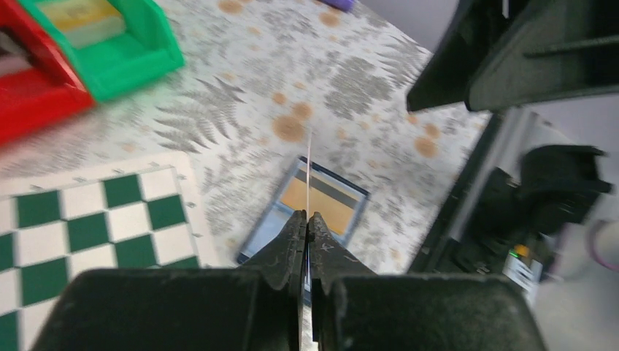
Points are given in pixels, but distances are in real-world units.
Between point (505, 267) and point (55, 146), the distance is 57.3 cm.
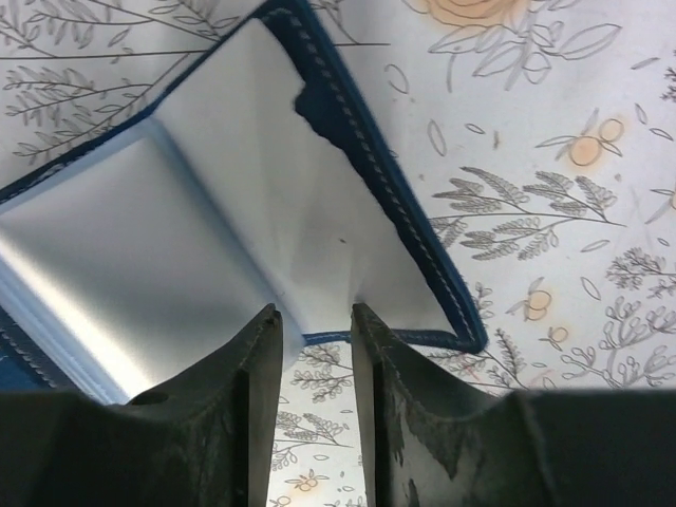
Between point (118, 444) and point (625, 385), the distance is 23.0 cm.
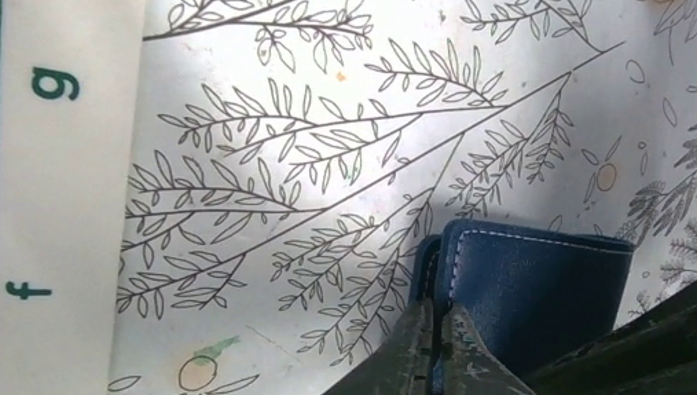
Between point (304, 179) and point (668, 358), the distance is 10.0 cm.
